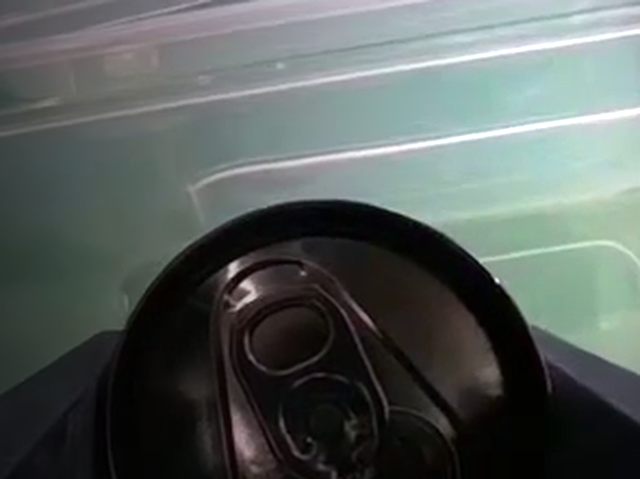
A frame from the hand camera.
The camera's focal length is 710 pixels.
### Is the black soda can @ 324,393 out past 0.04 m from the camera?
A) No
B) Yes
B)

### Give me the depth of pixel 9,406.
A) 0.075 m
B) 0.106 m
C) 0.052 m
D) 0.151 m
A)

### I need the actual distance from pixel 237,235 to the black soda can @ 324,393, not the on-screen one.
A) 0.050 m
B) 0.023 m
B)

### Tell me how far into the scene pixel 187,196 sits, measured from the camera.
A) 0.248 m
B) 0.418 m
A)

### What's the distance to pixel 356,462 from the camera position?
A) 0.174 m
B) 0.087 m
B)

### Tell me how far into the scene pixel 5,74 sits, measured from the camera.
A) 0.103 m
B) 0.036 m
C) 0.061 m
A)

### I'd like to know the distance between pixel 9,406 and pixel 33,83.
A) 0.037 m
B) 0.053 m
B)

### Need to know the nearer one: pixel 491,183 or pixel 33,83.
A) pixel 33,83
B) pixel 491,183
A)

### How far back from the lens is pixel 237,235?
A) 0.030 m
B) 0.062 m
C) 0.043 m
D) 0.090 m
D)

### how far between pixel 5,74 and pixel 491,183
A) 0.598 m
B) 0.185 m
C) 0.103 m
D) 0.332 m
B)

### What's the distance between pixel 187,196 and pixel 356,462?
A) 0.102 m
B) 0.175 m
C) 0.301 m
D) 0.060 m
B)

